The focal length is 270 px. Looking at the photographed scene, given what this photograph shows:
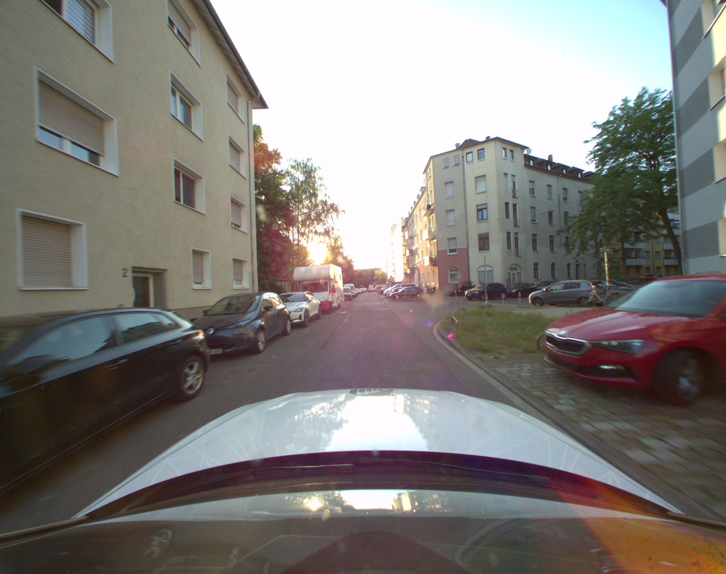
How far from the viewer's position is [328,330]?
1019cm

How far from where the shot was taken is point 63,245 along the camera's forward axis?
6.43m

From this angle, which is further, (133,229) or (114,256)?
(133,229)

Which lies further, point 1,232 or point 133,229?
point 133,229

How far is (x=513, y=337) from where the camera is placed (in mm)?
6786

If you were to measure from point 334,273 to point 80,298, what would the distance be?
1313 cm

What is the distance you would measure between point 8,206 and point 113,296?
2.75 meters

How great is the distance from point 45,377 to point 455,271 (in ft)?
129

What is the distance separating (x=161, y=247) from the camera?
29.6 feet

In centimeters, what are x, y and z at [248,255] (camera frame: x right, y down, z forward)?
(-684, -170, 1548)

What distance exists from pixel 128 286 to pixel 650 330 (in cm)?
1119

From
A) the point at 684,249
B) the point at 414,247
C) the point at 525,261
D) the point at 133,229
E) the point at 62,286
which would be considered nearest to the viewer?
the point at 62,286

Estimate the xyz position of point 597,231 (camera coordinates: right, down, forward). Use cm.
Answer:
(1845, -423, 2183)

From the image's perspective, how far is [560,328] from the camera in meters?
4.24

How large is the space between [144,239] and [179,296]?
7.52ft

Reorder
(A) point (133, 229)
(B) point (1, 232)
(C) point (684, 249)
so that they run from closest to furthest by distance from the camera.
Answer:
(B) point (1, 232), (A) point (133, 229), (C) point (684, 249)

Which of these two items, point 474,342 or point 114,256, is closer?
point 474,342

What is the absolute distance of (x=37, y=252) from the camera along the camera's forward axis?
5895 mm

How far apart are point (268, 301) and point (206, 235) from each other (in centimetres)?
572

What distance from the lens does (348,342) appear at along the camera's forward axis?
305 inches

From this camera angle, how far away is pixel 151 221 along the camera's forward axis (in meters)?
8.69

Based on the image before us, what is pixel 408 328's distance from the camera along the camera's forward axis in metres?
10.1

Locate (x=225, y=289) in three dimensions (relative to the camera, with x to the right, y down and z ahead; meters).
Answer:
(-6.78, 0.22, 12.91)
